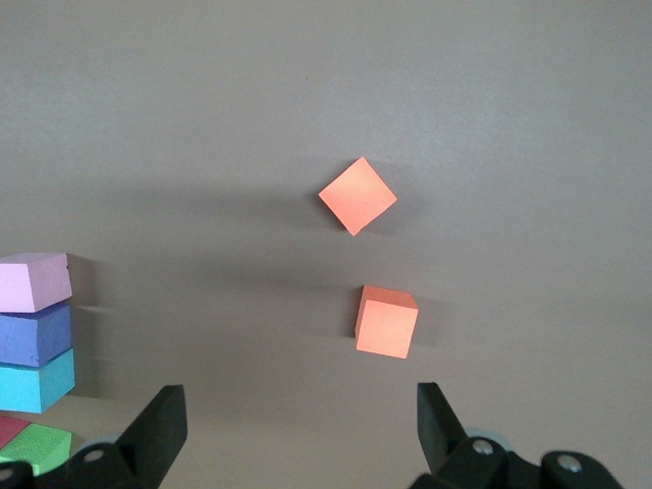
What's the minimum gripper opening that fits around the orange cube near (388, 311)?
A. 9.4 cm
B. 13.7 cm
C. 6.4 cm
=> C. 6.4 cm
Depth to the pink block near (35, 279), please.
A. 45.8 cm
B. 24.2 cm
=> A. 45.8 cm
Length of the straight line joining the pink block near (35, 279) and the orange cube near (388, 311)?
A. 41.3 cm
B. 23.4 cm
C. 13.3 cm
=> A. 41.3 cm
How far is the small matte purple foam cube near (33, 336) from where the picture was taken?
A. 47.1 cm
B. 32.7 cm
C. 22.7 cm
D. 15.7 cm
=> A. 47.1 cm
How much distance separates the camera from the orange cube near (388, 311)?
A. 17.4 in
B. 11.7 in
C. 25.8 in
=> A. 17.4 in
